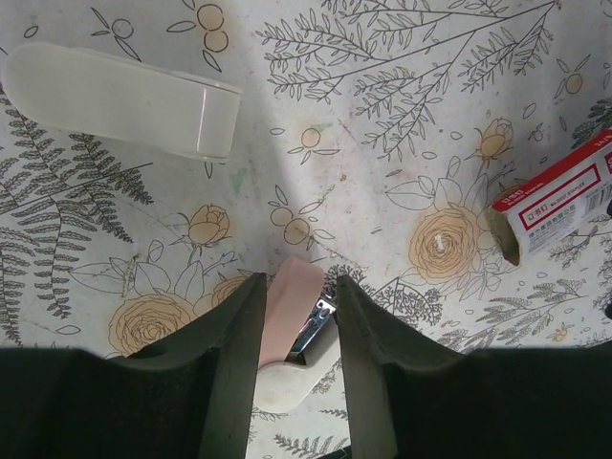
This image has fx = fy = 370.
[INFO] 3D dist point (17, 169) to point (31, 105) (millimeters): 53
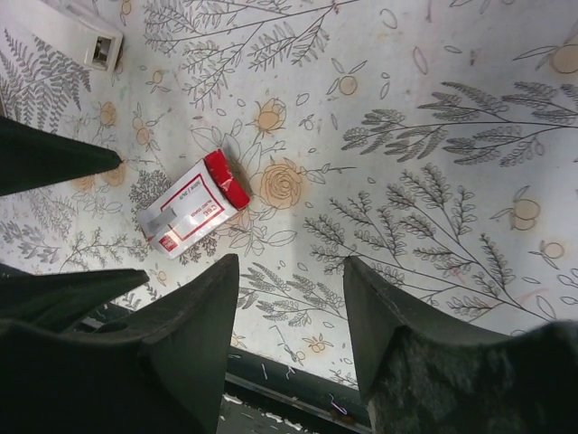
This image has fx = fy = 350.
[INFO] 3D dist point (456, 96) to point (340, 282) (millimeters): 109
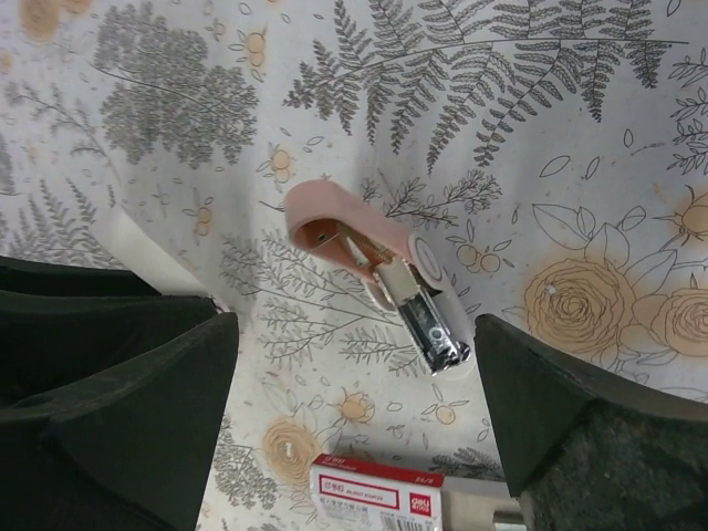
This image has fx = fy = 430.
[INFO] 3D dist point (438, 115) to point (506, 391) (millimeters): 120
